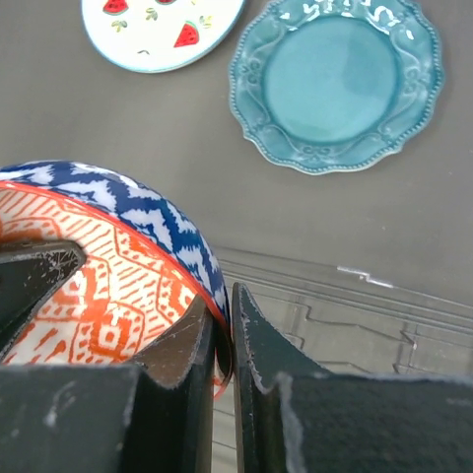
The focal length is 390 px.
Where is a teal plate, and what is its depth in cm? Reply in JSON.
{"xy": [337, 79], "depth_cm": 39.2}
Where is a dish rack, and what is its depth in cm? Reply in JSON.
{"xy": [357, 322], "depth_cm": 37.4}
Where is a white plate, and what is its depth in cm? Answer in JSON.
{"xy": [142, 34], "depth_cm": 45.0}
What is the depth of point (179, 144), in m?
0.434
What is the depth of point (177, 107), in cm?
43.9
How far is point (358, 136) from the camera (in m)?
0.379
